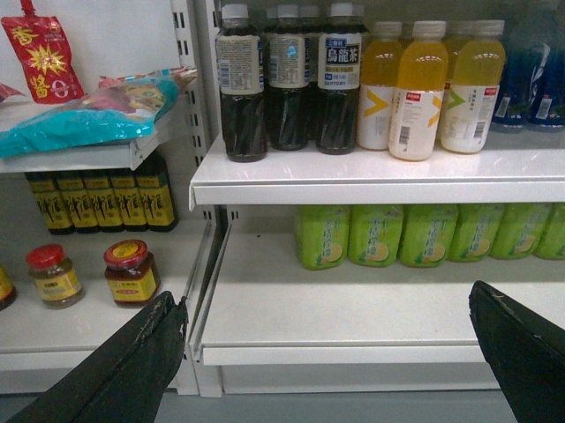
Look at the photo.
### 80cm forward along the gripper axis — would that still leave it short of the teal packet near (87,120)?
nope

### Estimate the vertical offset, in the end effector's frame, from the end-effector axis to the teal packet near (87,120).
Go 1.8in down.

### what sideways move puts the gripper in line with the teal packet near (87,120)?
Approximately 9.6in to the left.

